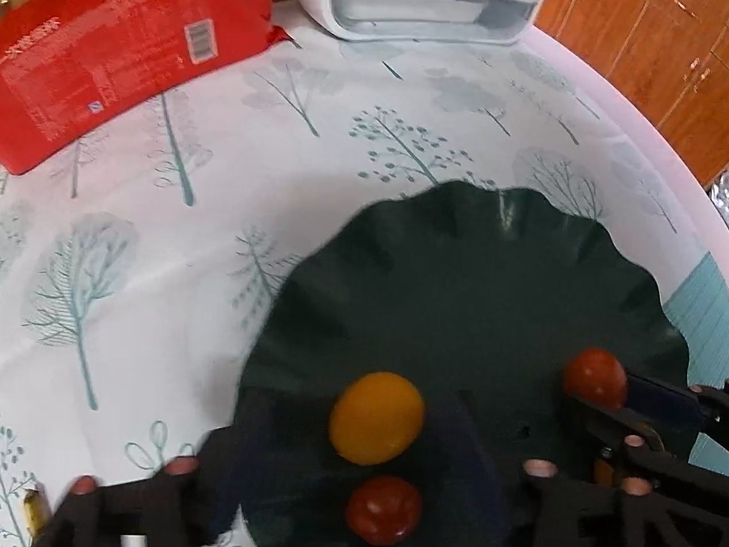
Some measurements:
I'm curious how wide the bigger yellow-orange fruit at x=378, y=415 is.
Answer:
Best guess: 4 cm.
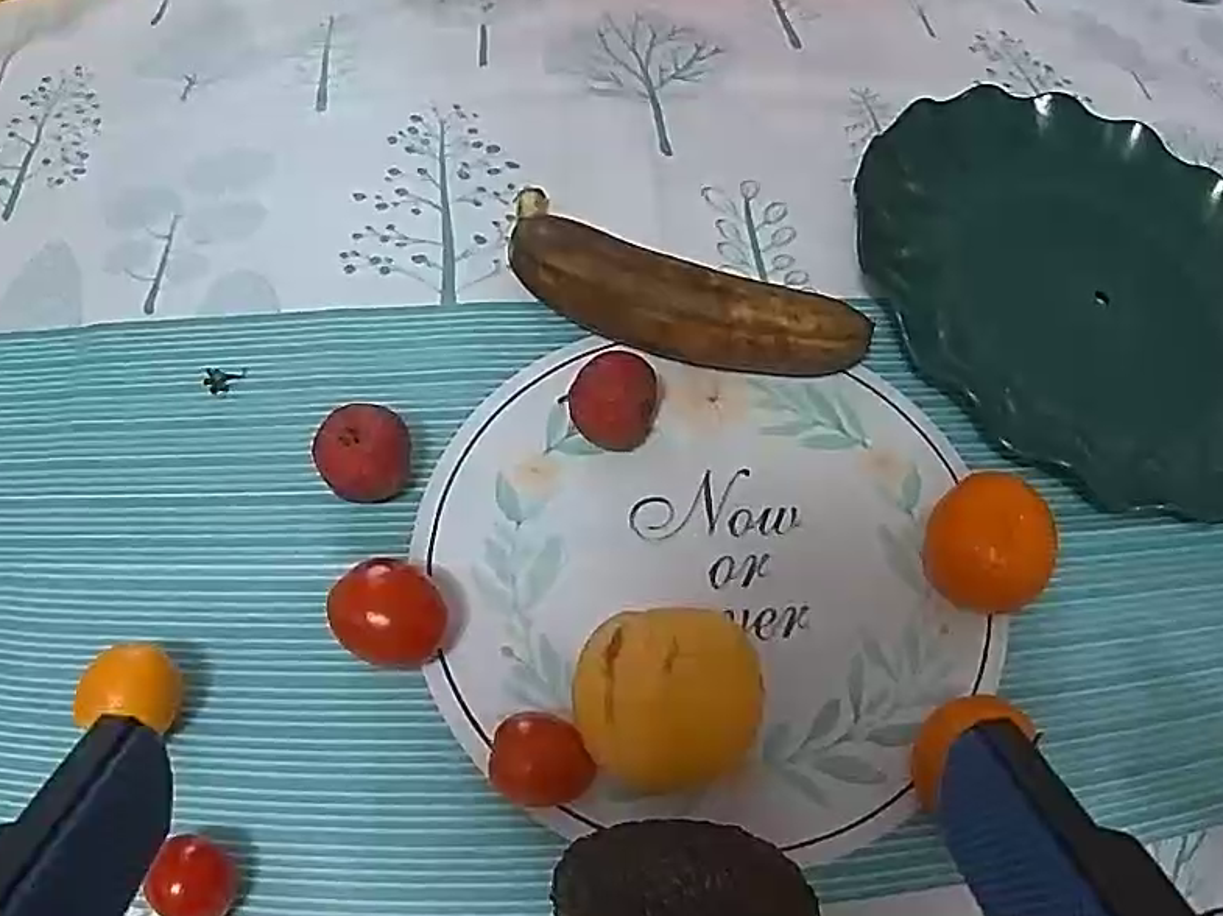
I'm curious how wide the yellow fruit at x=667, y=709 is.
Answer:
Best guess: 5 cm.
